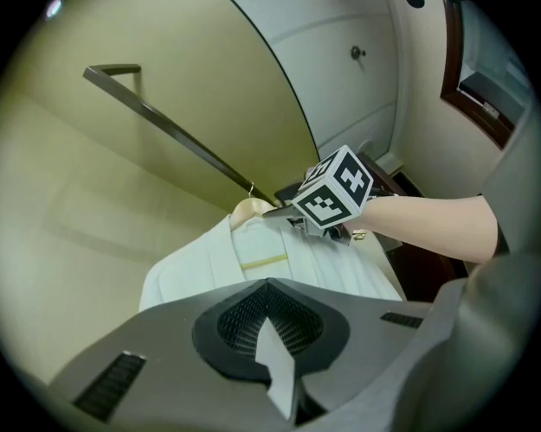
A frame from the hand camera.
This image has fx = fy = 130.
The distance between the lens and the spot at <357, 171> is 13.4 centimeters.
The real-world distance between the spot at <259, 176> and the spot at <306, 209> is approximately 44.4 centimeters.
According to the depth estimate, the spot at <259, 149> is 46.1 centimeters from the camera.
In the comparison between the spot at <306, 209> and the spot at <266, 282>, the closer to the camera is the spot at <266, 282>.
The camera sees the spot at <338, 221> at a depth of 15.4 centimeters.
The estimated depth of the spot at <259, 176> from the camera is 56.8 centimeters.
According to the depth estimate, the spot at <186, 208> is 46.7 centimeters from the camera.
